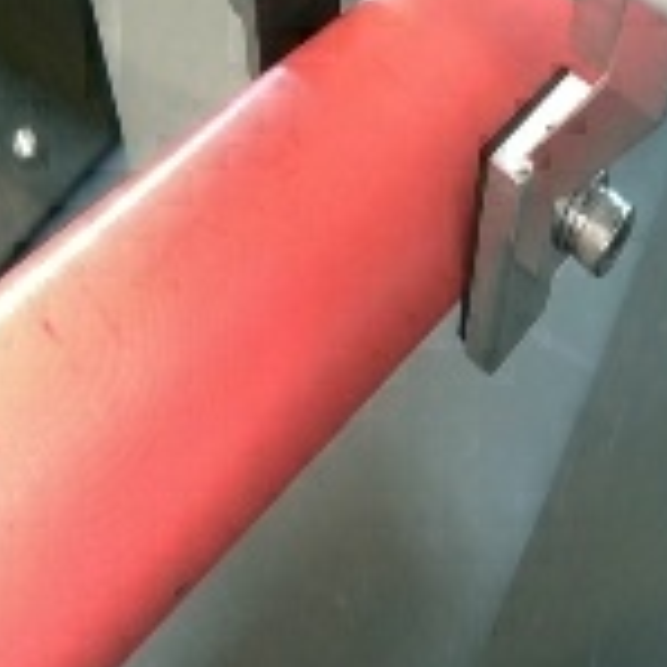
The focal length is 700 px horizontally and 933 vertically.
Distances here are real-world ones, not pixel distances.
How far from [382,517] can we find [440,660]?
0.128 feet

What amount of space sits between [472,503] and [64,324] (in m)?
0.158

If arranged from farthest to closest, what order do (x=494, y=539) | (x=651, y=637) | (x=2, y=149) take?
1. (x=2, y=149)
2. (x=494, y=539)
3. (x=651, y=637)

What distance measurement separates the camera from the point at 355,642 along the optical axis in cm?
21.1

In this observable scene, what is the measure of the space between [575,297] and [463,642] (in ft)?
0.376

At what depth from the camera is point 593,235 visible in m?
0.115

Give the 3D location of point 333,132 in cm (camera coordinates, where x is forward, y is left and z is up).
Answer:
(12.2, 0.0, 2.6)

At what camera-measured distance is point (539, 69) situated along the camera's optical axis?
0.135m

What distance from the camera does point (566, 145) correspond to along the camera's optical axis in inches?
4.31

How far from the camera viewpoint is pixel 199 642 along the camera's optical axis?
0.693ft

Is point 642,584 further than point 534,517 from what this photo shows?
No

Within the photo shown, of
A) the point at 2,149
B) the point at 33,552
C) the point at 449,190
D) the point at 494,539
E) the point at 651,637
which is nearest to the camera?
the point at 33,552

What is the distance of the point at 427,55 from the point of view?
0.427 feet

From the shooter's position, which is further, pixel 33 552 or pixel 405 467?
pixel 405 467

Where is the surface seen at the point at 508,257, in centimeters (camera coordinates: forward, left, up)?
(12.0, -3.0, 1.0)

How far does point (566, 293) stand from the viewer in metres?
0.270

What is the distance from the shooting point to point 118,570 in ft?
0.339

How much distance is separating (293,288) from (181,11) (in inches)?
10.69

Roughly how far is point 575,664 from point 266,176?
12.5 cm

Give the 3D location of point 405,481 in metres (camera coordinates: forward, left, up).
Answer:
(0.235, -0.024, -0.037)

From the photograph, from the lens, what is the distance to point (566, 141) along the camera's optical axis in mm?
109

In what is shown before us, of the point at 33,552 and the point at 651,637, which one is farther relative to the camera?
the point at 651,637
